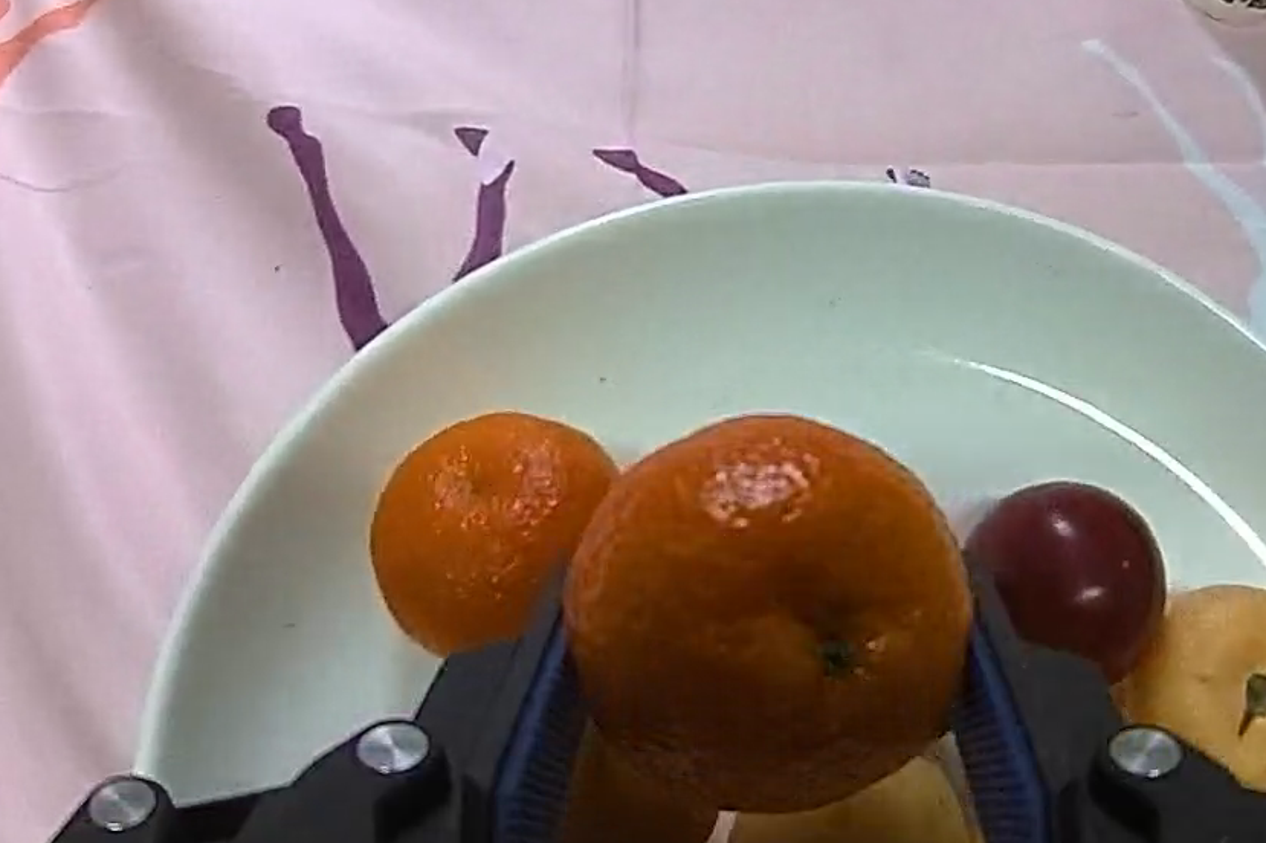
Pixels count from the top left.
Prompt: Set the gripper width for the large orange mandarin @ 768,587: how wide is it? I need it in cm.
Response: 4.3 centimetres or so.

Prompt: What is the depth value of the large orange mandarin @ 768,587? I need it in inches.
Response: Estimated at 3.5 inches.

